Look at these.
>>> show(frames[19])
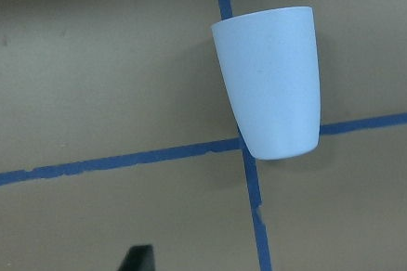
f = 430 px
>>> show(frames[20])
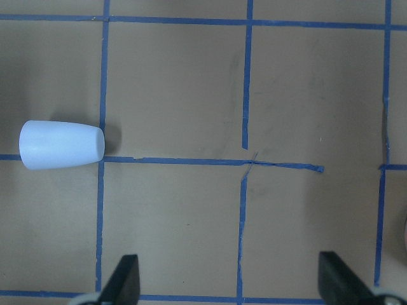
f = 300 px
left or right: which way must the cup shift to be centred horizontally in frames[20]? Right.
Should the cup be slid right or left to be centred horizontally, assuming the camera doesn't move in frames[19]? Left.
